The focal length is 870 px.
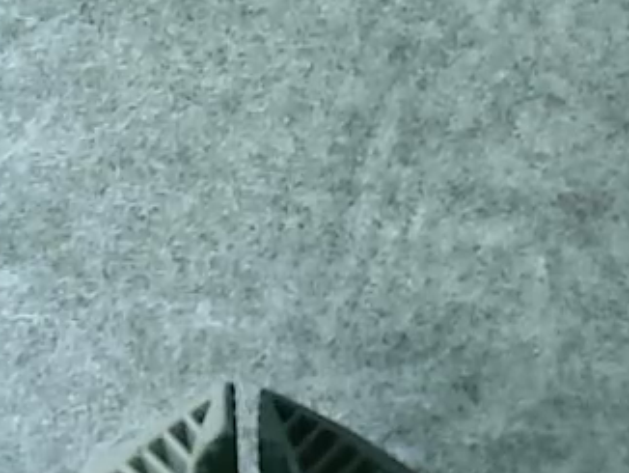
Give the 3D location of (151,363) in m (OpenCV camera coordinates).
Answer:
(-0.031, 0.024, 0.163)

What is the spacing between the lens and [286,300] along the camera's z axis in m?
0.162

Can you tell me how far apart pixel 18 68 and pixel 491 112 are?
95 mm

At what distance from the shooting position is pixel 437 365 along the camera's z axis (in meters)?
0.157

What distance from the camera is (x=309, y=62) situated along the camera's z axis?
6.73 inches

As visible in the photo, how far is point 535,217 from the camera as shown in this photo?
0.160 meters

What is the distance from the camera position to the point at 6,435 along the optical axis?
163mm

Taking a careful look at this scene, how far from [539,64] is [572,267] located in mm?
39

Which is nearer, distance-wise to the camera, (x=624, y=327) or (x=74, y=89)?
(x=624, y=327)

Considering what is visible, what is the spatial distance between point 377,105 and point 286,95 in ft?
0.058

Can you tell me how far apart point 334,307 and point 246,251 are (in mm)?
20

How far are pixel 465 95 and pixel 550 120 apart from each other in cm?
1.6

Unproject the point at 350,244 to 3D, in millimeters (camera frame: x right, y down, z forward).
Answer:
(7, 1, 163)

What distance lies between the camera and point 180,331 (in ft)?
0.536

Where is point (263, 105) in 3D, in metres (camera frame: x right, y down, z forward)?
(-0.010, -0.025, 0.170)

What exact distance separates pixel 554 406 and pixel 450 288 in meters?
0.028

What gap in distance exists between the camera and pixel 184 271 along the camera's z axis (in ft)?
0.544

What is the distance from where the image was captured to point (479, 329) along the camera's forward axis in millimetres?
157

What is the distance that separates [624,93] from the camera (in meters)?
0.163
